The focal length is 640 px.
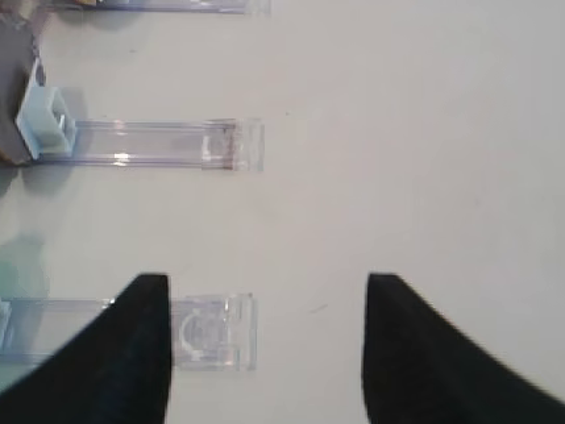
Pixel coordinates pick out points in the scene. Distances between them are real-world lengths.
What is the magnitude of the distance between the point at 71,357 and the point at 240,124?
338mm

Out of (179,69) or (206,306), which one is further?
(179,69)

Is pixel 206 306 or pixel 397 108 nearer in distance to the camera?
pixel 206 306

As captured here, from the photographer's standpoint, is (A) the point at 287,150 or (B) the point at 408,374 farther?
(A) the point at 287,150

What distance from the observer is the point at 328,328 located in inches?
13.34

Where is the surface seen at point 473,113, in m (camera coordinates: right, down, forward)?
(0.126, -0.065, 0.426)

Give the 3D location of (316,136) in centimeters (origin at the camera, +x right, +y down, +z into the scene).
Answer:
(2.2, -4.9, 41.3)

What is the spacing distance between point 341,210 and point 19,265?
185mm

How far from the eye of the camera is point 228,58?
1.480 ft

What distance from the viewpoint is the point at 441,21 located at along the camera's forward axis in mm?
478

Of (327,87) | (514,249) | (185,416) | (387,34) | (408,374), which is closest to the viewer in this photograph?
(408,374)

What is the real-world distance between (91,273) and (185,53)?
182mm

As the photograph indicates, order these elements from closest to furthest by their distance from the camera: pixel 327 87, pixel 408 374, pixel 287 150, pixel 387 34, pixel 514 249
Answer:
1. pixel 408 374
2. pixel 514 249
3. pixel 287 150
4. pixel 327 87
5. pixel 387 34

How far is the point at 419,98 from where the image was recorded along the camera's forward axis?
43.4cm

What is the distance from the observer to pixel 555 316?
34.6cm

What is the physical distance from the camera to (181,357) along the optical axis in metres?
0.327

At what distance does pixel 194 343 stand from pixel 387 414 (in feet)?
0.774

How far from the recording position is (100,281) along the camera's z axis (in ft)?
1.150

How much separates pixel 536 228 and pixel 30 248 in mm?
289

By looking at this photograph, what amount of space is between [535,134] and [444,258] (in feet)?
0.384

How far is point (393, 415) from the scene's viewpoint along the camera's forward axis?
10.3cm

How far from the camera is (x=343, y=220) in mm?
376

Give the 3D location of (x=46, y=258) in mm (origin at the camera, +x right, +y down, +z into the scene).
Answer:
(-131, 26, 358)
